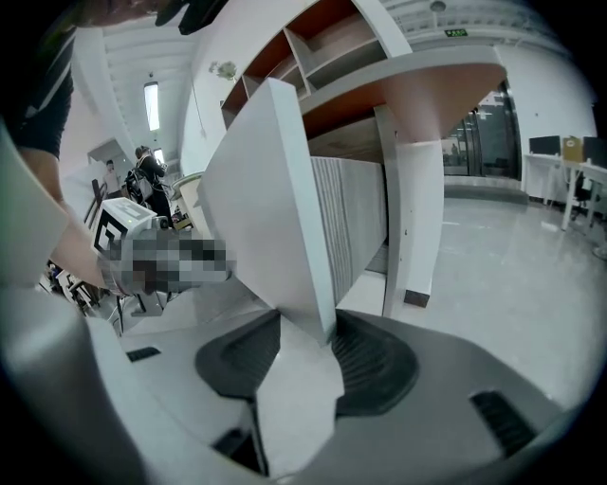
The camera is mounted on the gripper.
(1) Please identify which of the spot at pixel 298,222 and the spot at pixel 334,206 is nearest the camera. Use a full sentence.
Solution: In the comparison between the spot at pixel 298,222 and the spot at pixel 334,206, the closer to the camera is the spot at pixel 298,222.
(2) Please identify which of the spot at pixel 416,282 and the spot at pixel 342,186 is nearest the camera. Use a full sentence.
Solution: In the comparison between the spot at pixel 416,282 and the spot at pixel 342,186, the closer to the camera is the spot at pixel 342,186.
(3) Please identify which of the spot at pixel 225,198 and the spot at pixel 358,320 is nearest the camera. Use a full sentence.
Solution: In the comparison between the spot at pixel 225,198 and the spot at pixel 358,320, the closer to the camera is the spot at pixel 358,320.
(4) How far away does the spot at pixel 346,210 sit from the point where this was shot in millimetres? Use a full sentence.
Solution: The depth of the spot at pixel 346,210 is 99 millimetres.
